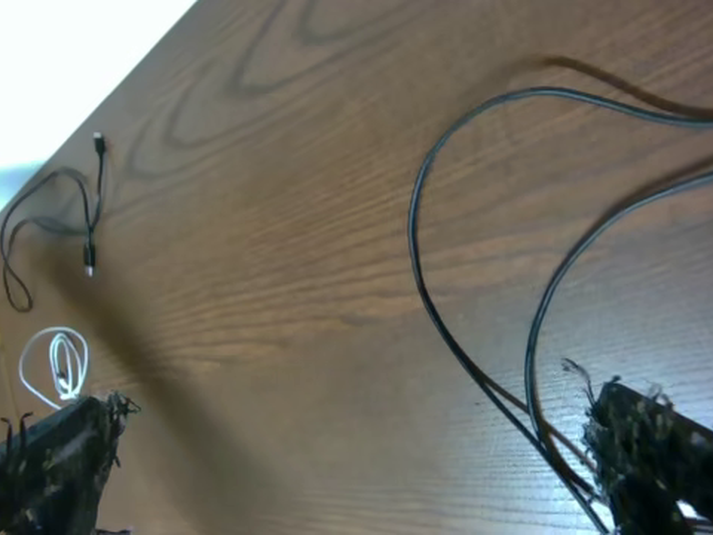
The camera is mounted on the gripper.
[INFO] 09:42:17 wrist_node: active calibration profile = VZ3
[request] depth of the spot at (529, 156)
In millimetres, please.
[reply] Looks like 311 millimetres.
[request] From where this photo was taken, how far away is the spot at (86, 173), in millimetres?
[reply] Maybe 608 millimetres.
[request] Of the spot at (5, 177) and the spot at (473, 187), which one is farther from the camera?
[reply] The spot at (5, 177) is farther.
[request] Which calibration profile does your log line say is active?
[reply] The active calibration profile is VZ3.
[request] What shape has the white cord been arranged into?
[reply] A looped coil
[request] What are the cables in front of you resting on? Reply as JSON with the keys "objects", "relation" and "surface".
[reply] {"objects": "cables", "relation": "on", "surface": "brown wood-grain surface"}
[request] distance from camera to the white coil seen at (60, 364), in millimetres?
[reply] 709 millimetres or so.
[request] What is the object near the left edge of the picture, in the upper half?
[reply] It is a short black cable with a connector at each end.
